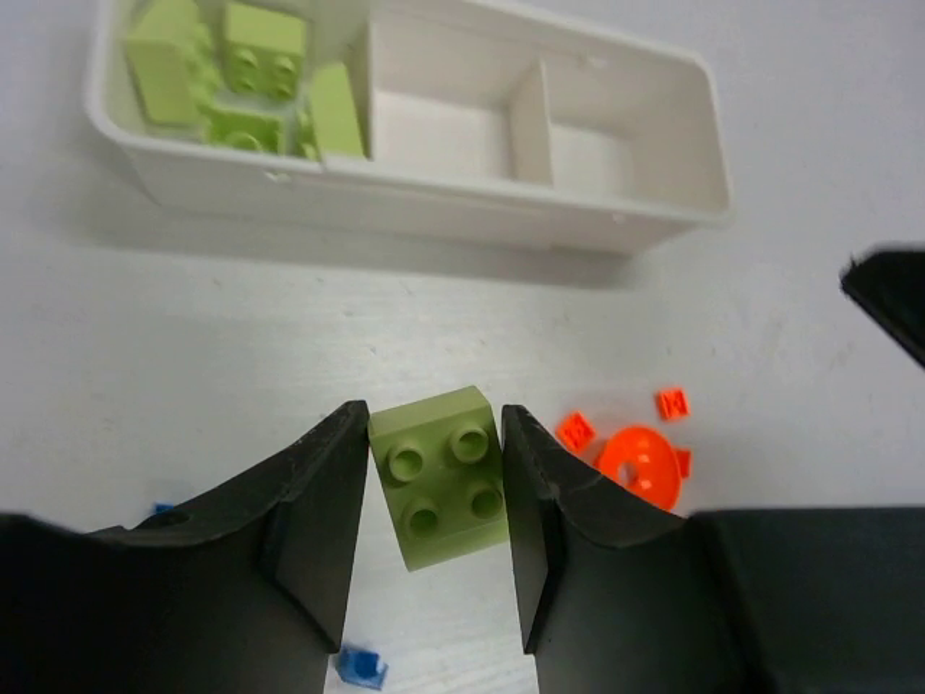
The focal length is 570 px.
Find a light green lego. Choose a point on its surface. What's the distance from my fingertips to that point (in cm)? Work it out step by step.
Where the fingertips would meet: pixel (443, 416), depth ≈ 14.9 cm
Light green lego: pixel (435, 447), depth ≈ 13.9 cm
Forward = object depth - fingertip depth = 13.9 - 14.9 = -1.0 cm
Right of the fingertips ≈ -0.2 cm
Down from the fingertips ≈ 0.6 cm
Total distance = √(forward² + right² + down²) = √((-1.0)² + (-0.2)² + 0.6²) = 1.2 cm
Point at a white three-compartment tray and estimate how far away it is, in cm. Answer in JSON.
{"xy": [522, 126], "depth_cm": 29.5}
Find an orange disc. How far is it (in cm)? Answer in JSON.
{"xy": [638, 459], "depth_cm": 28.4}
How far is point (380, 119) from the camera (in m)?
0.282
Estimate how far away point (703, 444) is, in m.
0.316
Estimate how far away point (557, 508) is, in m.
0.080
